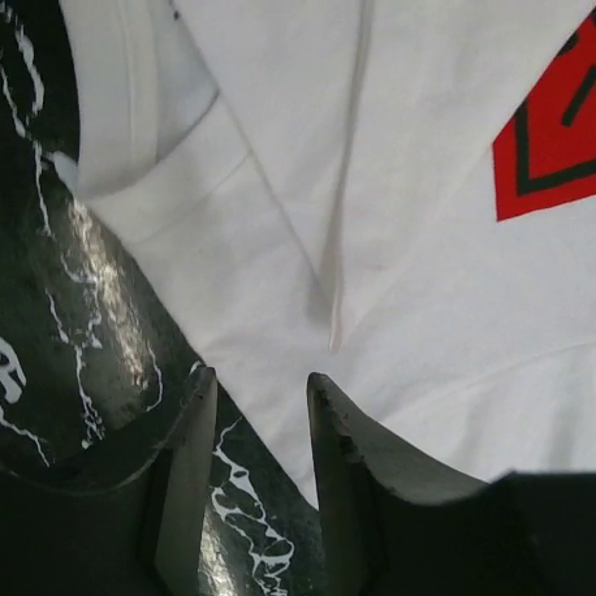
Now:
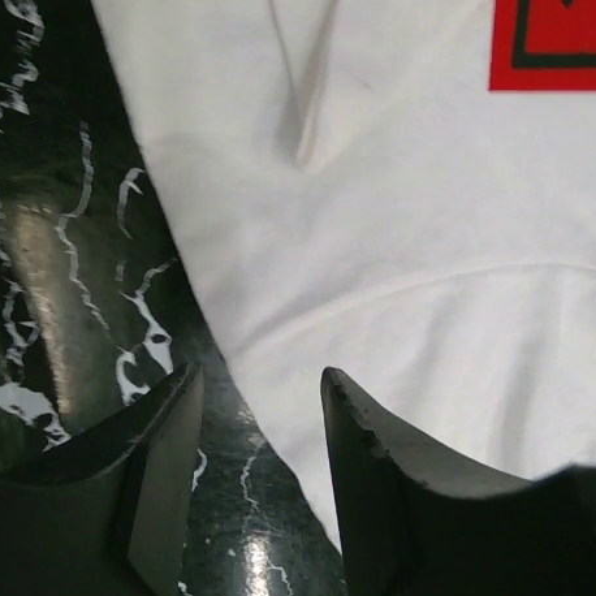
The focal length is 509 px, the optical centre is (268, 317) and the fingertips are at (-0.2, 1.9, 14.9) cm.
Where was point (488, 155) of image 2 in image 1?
[505, 273]
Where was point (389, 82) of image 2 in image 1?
[402, 251]
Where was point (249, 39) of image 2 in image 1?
[269, 248]
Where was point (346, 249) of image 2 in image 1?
[384, 380]
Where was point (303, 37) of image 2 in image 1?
[315, 232]
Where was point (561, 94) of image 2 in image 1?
[571, 203]
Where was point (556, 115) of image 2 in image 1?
[568, 221]
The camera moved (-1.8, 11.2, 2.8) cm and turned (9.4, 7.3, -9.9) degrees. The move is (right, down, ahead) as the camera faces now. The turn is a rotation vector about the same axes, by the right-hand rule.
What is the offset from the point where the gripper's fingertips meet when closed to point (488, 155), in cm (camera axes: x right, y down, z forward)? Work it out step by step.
Same point in image 1: (505, 273)
Lens distortion: small
Without the rotation = (505, 273) rotated by (-9.4, -7.3, 9.9) degrees = (428, 391)
Parallax in y = 391 − 155 = 236 px
Pixels from centre = 391 − 317 = 74 px
Depth = (focal length × move down − pixels from centre × move ahead) / parallax = (509 × 11.2 − 74 × 2.8) / 236 = (5700.8 − 207.2) / 236 = 5493.6 / 236 = 23.3 cm
Right of the camera ≈ 10.2 cm
Down from the camera ≈ -7.5 cm
From the fingertips = (right, down, depth) − fingertips = (10.2, -7.5, 23.3) − (-0.2, 1.9, 14.9) = (10.4, -9.4, 8.4) cm
If I closed now, would that point be between the fingertips? no
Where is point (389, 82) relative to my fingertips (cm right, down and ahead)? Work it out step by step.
Same point in image 1: (402, 251)
Lens distortion: small
Without the rotation = (402, 251) rotated by (-9.4, -7.3, 9.9) degrees = (336, 353)
Parallax in y = 353 − 82 = 271 px
Pixels from centre = 353 − 317 = 36 px
Depth = (focal length × move down − pixels from centre × move ahead) / parallax = (509 × 11.2 − 36 × 2.8) / 271 = (5700.8 − 100.8) / 271 = 5600 / 271 = 20.7 cm
Right of the camera = (x − centre x) × depth / focal length = (389 − 268) × 20.7 / 509 = 4.9 cm
Down from the camera = (y − centre y) × depth / focal length = (82 − 317) × 20.7 / 509 = -9.6 cm
From the fingertips = (right, down, depth) − fingertips = (4.9, -9.6, 20.7) − (-0.2, 1.9, 14.9) = (5.1, -11.5, 5.8) cm
If I closed now, would that point be between the fingertips? no
